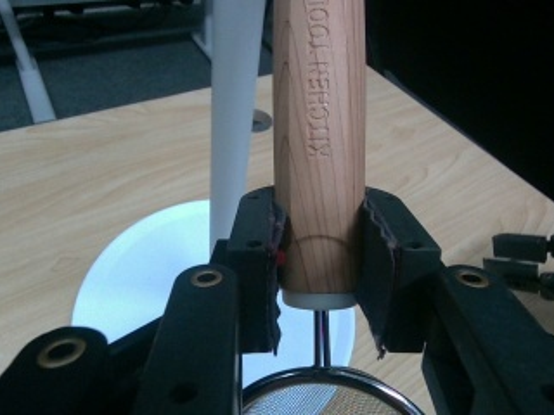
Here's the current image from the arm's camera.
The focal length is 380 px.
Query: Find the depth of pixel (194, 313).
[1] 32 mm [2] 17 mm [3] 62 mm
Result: 3
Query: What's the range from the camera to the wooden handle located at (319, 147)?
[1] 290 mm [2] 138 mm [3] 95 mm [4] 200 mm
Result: 3
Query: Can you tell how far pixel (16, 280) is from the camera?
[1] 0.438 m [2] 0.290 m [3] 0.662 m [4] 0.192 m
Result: 2
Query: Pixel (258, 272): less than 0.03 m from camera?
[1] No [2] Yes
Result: 1
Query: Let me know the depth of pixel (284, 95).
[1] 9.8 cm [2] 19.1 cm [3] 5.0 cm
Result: 1
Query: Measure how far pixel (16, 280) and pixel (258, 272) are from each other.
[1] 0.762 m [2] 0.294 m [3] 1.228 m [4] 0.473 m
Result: 2
